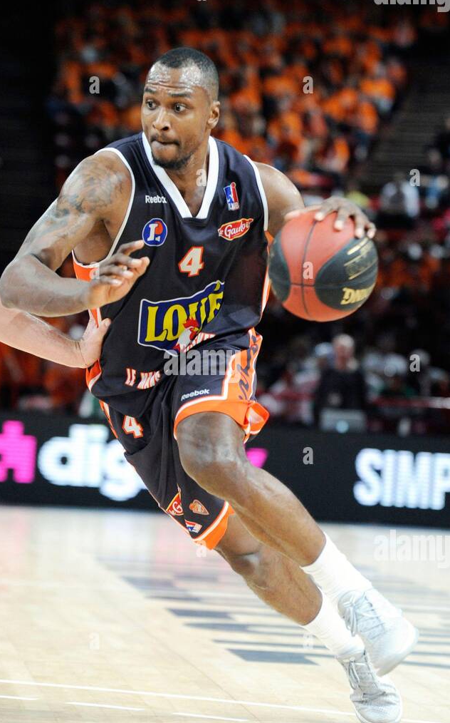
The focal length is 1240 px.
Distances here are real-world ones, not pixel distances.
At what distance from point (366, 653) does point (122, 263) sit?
1.62 meters

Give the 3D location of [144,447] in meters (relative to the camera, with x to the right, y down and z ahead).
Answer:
(-0.29, 0.31, 4.50)

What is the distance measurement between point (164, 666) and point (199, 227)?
191cm

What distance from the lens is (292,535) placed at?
406 centimetres

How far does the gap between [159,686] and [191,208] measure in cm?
184

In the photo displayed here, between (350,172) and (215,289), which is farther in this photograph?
(350,172)

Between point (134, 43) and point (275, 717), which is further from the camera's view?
point (134, 43)

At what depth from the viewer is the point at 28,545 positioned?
9158 mm

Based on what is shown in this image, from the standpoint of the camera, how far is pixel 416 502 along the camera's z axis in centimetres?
1203

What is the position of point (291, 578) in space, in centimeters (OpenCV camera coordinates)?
(23, 76, 433)

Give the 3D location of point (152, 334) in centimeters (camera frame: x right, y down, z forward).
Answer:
(-26, -9, 442)

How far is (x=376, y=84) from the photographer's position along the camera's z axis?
20988 millimetres

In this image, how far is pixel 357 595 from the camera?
4144 mm

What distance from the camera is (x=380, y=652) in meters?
4.00

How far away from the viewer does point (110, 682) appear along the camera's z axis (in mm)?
4838

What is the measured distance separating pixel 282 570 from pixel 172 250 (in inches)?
46.7

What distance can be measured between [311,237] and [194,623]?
109 inches

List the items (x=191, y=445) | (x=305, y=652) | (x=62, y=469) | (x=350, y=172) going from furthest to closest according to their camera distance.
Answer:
(x=350, y=172), (x=62, y=469), (x=305, y=652), (x=191, y=445)

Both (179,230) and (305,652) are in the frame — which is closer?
(179,230)

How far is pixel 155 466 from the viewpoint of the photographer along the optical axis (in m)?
4.49

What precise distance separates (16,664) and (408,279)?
11103mm

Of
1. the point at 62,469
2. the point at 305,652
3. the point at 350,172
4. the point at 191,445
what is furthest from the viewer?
the point at 350,172

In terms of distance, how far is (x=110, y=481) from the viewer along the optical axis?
12047 millimetres
